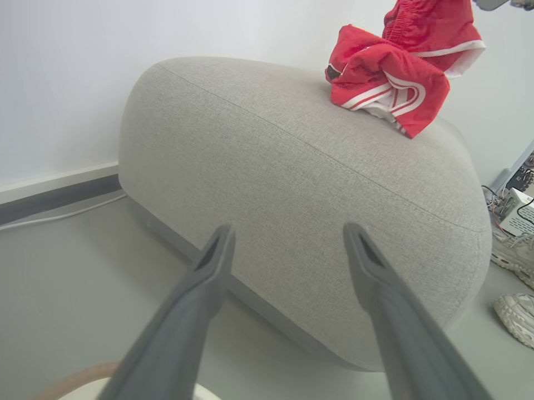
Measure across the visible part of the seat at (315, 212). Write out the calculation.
Physical size ≈ 52.9 cm
Edges: (120, 136), (484, 278)
Size in the image = sqrt((484 - 120)^2 + (278 - 136)^2) = 391 px
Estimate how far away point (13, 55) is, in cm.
36.2
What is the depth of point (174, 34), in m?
0.555
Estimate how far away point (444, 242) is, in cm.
27.6
